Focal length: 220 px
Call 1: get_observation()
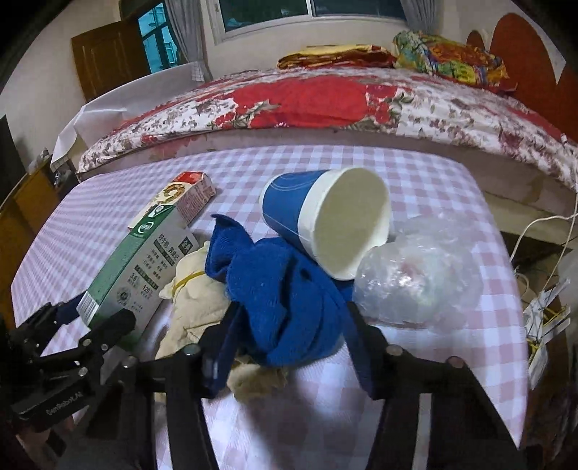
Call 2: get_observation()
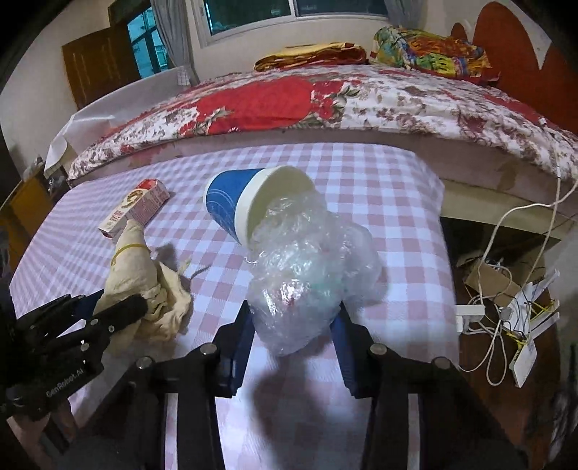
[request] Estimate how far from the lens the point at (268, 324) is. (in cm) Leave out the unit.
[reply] 10
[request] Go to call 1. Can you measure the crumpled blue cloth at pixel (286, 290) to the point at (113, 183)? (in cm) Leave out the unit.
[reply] 57
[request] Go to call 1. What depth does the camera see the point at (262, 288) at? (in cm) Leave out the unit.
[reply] 11
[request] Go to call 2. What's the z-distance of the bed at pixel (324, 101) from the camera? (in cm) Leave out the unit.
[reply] 29
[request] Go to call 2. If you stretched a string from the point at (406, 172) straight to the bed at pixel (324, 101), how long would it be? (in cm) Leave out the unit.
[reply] 18
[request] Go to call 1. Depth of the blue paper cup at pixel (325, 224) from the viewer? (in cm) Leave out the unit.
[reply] 11
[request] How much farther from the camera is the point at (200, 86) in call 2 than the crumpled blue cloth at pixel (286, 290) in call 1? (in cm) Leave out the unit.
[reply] 88
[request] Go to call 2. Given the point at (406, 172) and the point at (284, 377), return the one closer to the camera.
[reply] point at (284, 377)
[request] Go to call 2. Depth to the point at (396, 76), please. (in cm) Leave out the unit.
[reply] 38
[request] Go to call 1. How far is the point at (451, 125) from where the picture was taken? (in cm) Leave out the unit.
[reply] 24
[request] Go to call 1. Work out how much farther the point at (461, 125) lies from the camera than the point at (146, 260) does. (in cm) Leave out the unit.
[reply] 8
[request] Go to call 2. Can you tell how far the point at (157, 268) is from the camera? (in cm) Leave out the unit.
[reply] 17
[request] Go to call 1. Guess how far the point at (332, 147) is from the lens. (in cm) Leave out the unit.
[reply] 30
